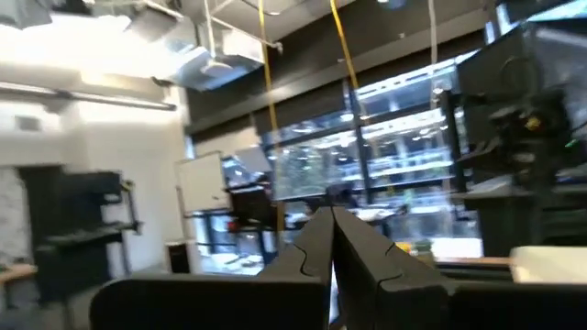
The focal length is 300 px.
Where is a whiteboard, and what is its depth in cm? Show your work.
Location: (200, 173)
Endpoints: (197, 158), (207, 210)
Size in the image = sqrt((207 - 197)**2 + (210 - 158)**2) = 53 px
Physical size ~ 78.8 cm
Depth = focal length * physical size / size in the image = 300 * 78.8 / 53 = 446.0 cm
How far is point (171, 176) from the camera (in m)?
4.601
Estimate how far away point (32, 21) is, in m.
2.340
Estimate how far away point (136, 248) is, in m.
4.084
